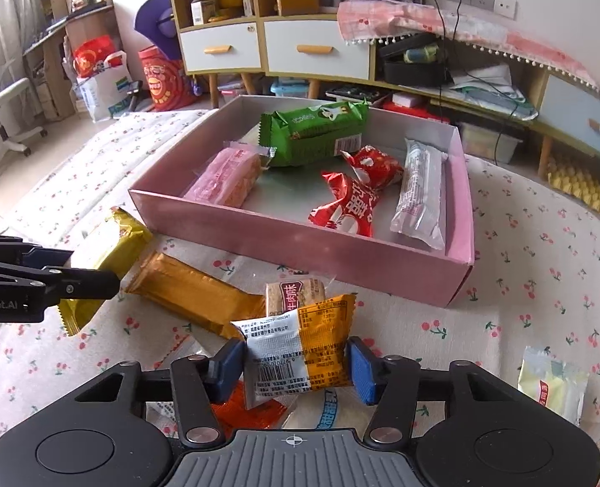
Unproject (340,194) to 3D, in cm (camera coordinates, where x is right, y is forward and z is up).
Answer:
(2.9, 21.9, 3.5)

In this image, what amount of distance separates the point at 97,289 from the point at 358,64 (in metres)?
0.979

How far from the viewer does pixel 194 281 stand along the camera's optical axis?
0.198m

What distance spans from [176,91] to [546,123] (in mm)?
1488

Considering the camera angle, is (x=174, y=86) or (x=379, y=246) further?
(x=174, y=86)

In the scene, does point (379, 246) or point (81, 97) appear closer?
point (379, 246)

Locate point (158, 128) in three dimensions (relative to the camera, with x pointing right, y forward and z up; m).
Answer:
(-0.211, 0.415, 0.177)

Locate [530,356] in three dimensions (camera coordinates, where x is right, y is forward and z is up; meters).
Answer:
(0.143, 0.145, -0.066)

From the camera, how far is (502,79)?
71.3cm

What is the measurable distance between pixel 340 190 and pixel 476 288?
12.2cm

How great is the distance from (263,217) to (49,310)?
0.664ft

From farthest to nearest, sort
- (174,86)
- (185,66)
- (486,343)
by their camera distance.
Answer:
(174,86) > (185,66) > (486,343)

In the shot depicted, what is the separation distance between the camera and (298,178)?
0.290 m

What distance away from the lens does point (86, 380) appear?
15.7 cm

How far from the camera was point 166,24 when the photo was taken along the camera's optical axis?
1002 millimetres

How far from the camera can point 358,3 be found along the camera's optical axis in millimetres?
771

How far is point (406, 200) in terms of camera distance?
22.3cm

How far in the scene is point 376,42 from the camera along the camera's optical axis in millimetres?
786

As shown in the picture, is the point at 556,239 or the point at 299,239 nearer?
the point at 299,239

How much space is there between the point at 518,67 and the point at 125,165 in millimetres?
1086

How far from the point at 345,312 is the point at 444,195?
171 mm

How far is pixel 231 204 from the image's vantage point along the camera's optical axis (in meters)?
0.244

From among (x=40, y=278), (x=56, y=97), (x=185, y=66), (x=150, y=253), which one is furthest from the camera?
(x=56, y=97)
